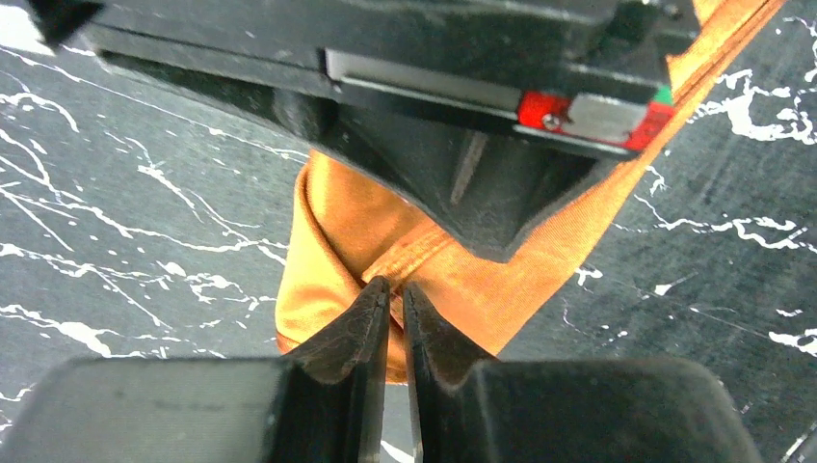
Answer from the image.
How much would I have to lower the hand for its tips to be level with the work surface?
around 0.034 meters
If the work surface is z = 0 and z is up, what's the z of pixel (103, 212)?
around 0.000 meters
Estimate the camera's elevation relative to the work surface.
around 0.170 meters
